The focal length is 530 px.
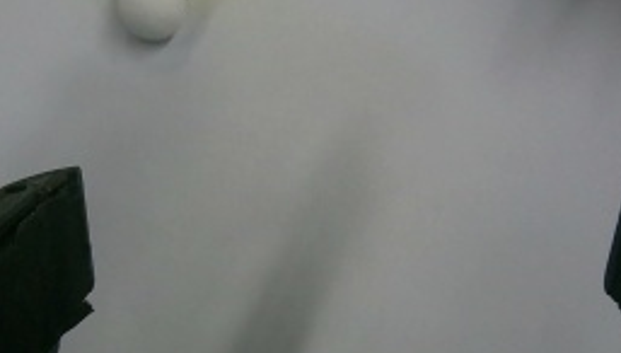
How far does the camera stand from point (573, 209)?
0.226 meters

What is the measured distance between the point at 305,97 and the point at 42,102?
0.104m

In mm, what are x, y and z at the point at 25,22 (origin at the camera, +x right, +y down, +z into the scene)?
(-116, -62, 209)

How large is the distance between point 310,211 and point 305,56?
0.225 ft

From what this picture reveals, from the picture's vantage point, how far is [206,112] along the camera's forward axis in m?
0.211

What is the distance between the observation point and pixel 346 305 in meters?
0.197

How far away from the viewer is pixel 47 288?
0.246ft

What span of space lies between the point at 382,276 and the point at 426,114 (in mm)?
73

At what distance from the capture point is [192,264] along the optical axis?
0.629 feet

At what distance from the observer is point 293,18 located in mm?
231

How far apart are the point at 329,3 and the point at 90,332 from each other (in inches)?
6.57

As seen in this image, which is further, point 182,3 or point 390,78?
point 390,78

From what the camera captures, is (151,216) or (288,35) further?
(288,35)

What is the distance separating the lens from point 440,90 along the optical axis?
0.764 ft

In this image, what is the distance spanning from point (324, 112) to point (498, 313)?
106 millimetres

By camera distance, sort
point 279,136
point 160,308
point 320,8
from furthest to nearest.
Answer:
point 320,8
point 279,136
point 160,308

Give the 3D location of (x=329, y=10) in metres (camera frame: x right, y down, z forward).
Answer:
(0.009, -0.075, 0.235)

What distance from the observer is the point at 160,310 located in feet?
0.608

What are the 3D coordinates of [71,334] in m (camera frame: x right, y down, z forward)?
(-0.082, 0.054, 0.177)

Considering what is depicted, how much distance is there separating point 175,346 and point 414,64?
0.503 feet

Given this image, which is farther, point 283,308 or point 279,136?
point 279,136

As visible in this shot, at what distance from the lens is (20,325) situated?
6.9cm

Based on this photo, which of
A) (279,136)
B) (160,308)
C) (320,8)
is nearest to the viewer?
(160,308)
